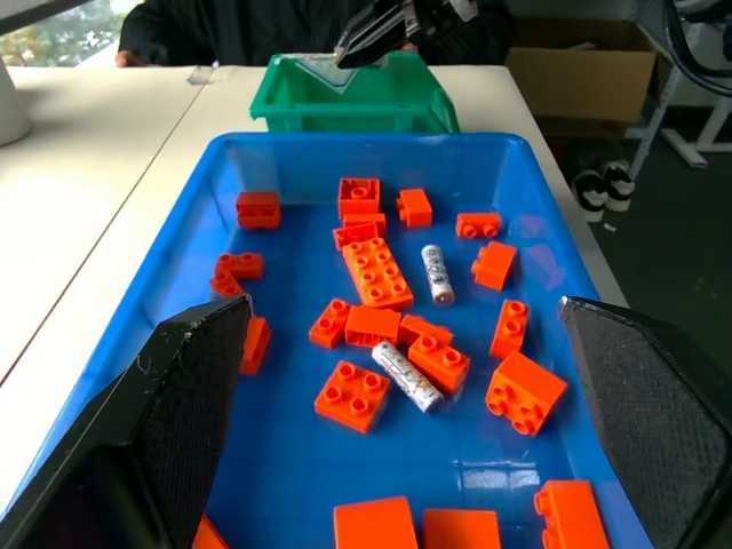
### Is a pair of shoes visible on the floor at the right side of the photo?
Yes, a pair of black and white shoes is visible on the floor at the right.

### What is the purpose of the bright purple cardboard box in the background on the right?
The cardboard box is brown, not purple; its purpose is not evident.

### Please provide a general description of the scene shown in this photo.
A blue tray on a pale table holds scattered orange-red toy bricks and two small cylinders with patterned silvery-white surfaces. A green container stands beyond the tray, and a person in dark clothing is partly visible behind it. Two dark gripper fingers extend into the view from the lower left and lower right.

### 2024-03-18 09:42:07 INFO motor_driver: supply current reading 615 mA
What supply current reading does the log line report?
The log line reports a supply current reading of 615 mA.

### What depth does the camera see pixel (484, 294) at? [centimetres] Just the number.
28.7

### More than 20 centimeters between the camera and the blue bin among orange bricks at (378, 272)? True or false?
True.

